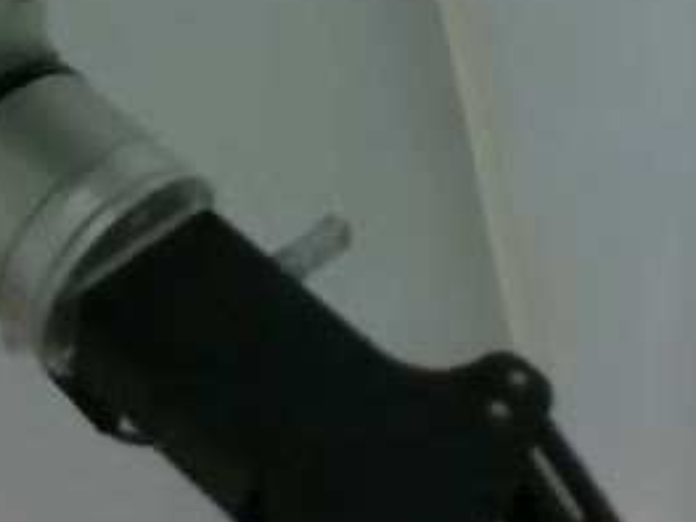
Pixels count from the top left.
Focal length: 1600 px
How far from the camera would you say the surface at 138,59 is?
A. 48 cm
B. 140 cm
C. 82 cm
-> C
Find the distance between the surface at 623,33 and the camera.
A. 79 cm
B. 183 cm
C. 120 cm
-> A
Where along the depth axis is the surface at 101,496, counting from the camera?
A. 84 cm
B. 49 cm
C. 246 cm
D. 144 cm
-> A
What depth does the camera see the surface at 220,152 at?
A. 85 cm
B. 45 cm
-> A
In this picture, how far from the camera is the surface at 138,496?
A. 52 cm
B. 20 cm
C. 33 cm
D. 85 cm
-> D
How far from the camera would you say the surface at 670,200 is?
A. 40 cm
B. 56 cm
C. 112 cm
D. 80 cm
-> D
In this picture, how far from the camera is the surface at 475,38?
A. 57 cm
B. 37 cm
C. 89 cm
-> C
